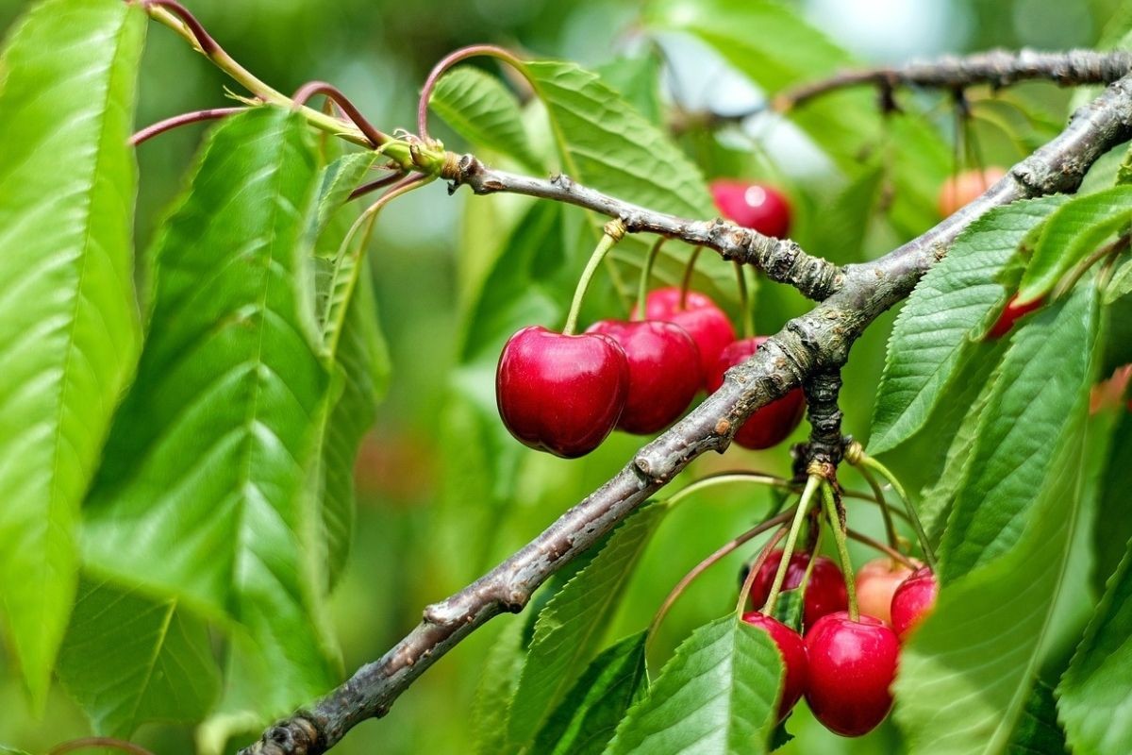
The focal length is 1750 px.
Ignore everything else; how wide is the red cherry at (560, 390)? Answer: roughly 2.3 centimeters
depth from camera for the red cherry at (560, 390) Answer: roughly 30.6 centimeters
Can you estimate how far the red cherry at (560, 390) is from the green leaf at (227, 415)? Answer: roughly 6.2 centimeters
